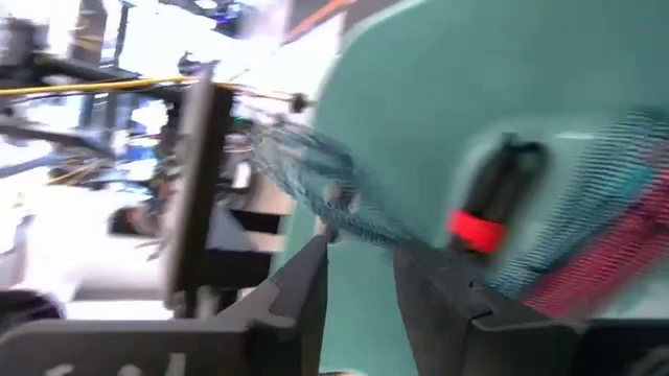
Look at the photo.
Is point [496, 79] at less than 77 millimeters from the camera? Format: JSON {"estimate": false}
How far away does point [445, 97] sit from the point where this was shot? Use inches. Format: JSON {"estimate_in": 7.3}
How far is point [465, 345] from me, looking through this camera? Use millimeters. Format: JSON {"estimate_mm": 62}
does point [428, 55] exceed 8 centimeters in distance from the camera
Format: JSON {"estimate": true}
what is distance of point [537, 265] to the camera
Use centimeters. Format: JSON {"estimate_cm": 17.5}
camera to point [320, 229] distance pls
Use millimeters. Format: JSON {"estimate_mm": 210}
